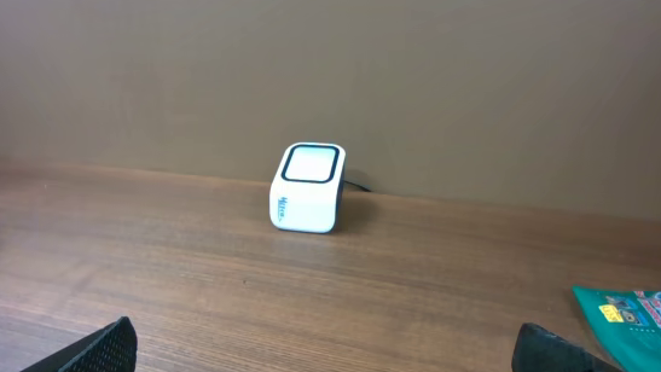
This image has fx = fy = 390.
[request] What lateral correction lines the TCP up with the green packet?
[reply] 285 mm to the right
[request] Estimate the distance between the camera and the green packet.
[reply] 339 mm
